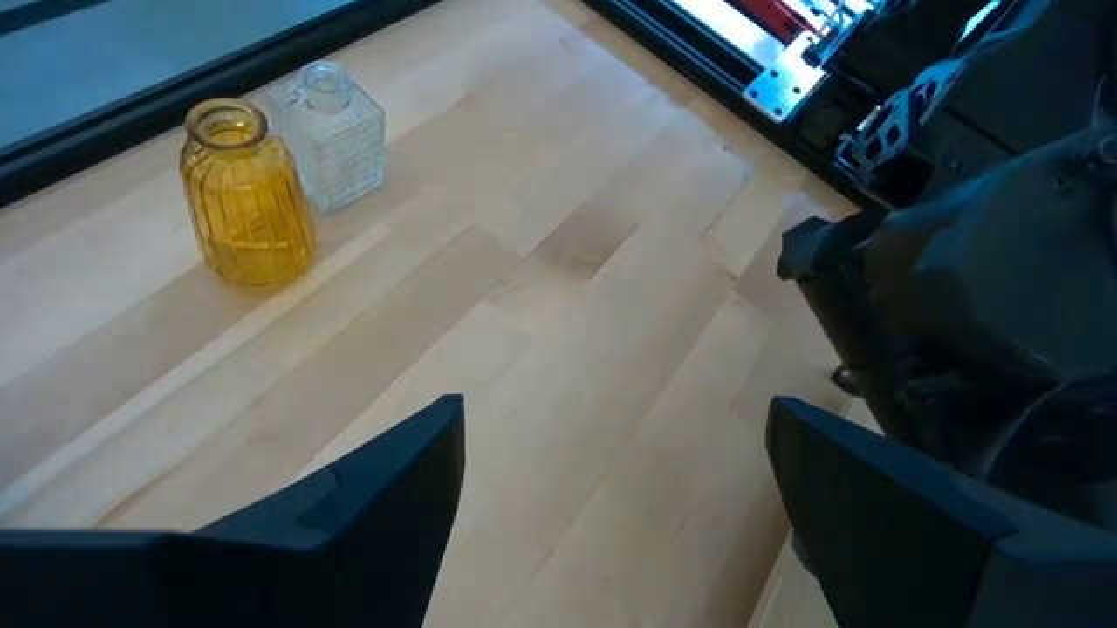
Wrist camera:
### What's the grasp width for the amber vase at [253, 227]? [centimeters] Reply in plain English.
My estimate is 5.7 cm.

### Give me a length estimate for the amber vase at [253, 227]. [centimeters] Reply in plain English.
Around 11.2 cm long.

